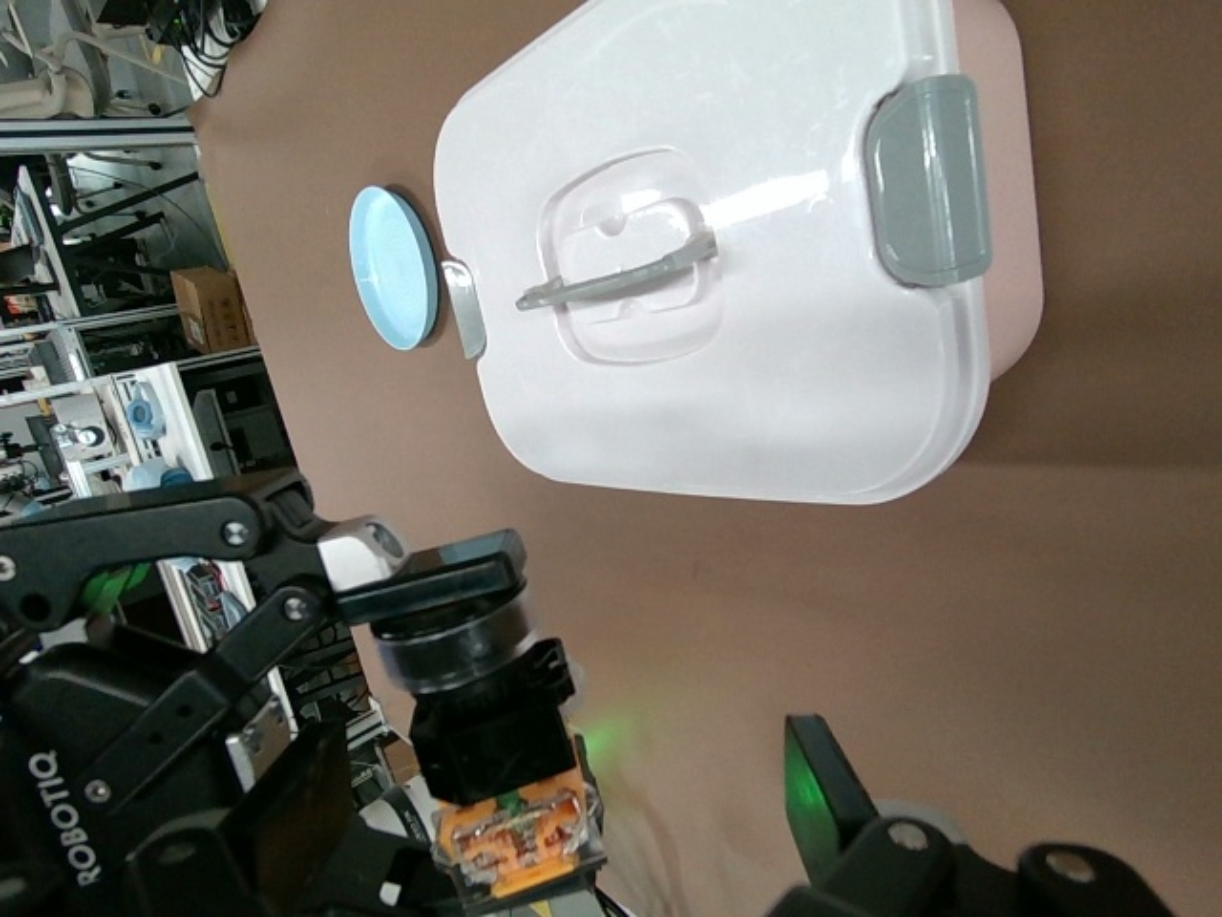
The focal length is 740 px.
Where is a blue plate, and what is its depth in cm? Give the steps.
Pixel: (388, 239)
Endpoints: (371, 189), (417, 344)
Apparent size = √((417 − 371)² + (344 − 189)²) = 162 px
True size ≈ 18.1 cm
Depth = focal length × true size / apparent size = 740 × 18.1 / 162 = 82.7 cm
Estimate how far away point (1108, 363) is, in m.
0.355
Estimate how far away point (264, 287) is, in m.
1.276
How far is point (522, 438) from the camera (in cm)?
47.7
